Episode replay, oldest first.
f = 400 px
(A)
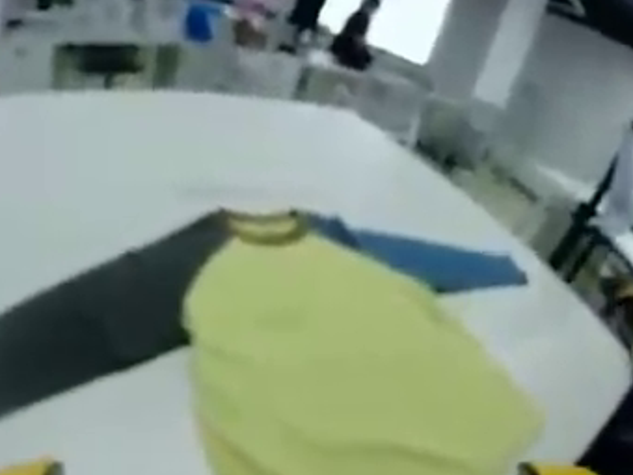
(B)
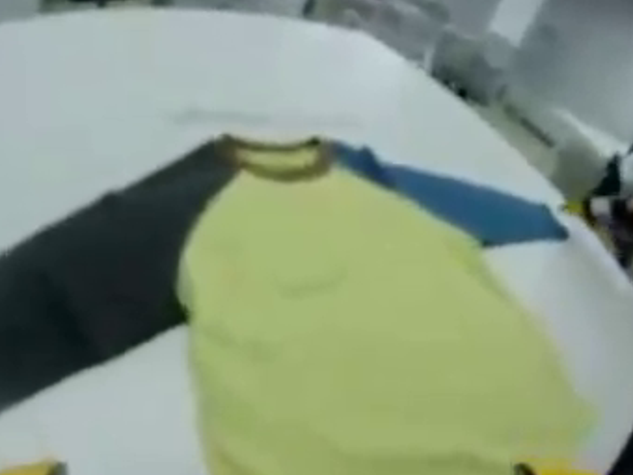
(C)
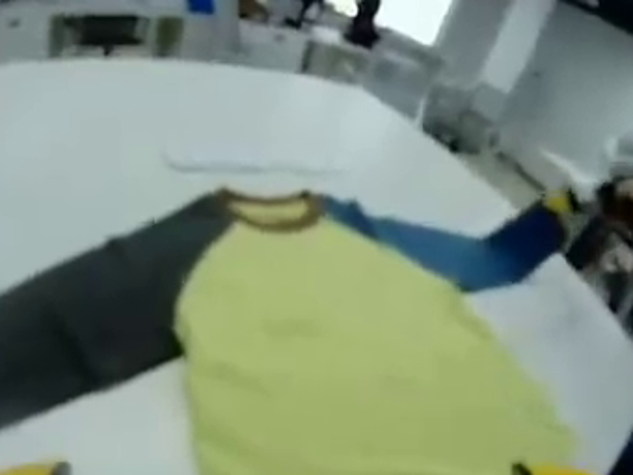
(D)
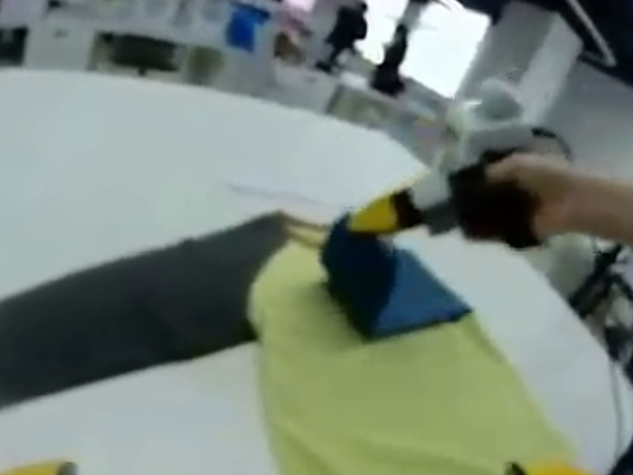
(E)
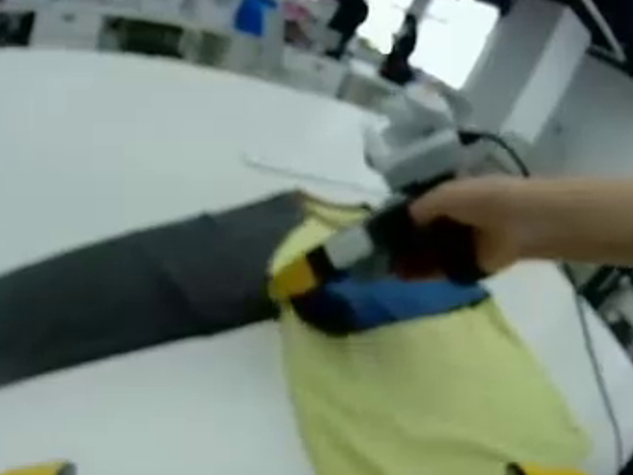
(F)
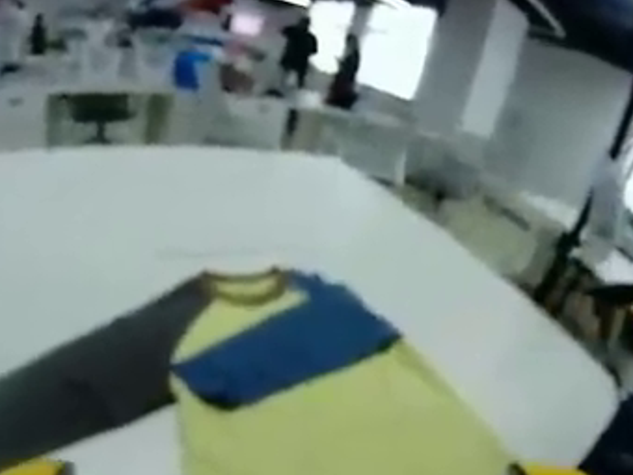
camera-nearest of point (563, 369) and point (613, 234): point (563, 369)
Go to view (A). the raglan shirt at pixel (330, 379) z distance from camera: 0.4 m
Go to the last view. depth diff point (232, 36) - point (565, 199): 1.1 m
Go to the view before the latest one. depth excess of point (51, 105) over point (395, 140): 0.2 m
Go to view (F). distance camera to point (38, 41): 4.0 m
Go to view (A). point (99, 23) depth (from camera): 1.8 m
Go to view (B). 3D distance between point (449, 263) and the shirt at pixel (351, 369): 0.2 m
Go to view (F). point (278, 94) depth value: 2.7 m
